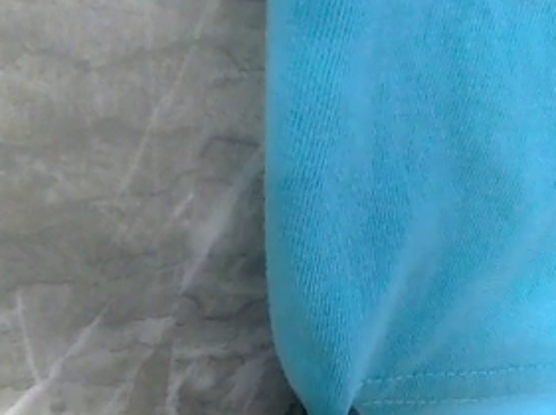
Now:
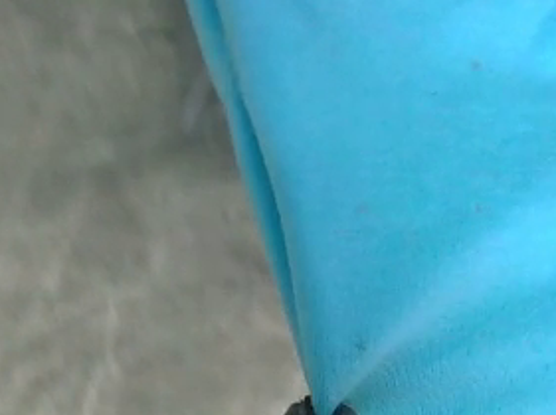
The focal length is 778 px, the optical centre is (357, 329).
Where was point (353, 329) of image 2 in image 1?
moved
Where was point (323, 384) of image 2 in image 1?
moved
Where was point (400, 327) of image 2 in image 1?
moved
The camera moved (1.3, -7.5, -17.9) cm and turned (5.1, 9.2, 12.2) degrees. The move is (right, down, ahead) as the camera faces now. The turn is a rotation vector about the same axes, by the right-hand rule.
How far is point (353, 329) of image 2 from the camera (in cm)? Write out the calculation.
Same point in image 1: it moved, so can't triangulate
Estimated depth ≈ 15.0 cm
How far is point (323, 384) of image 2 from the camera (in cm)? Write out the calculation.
Same point in image 1: it moved, so can't triangulate
Estimated depth ≈ 14.2 cm
